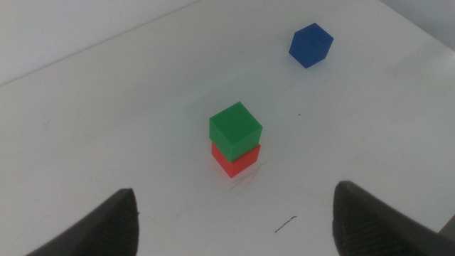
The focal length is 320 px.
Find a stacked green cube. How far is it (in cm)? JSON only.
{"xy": [236, 128], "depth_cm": 40.6}
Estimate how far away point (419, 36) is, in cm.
68.1
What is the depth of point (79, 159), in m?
0.502
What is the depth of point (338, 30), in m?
0.703
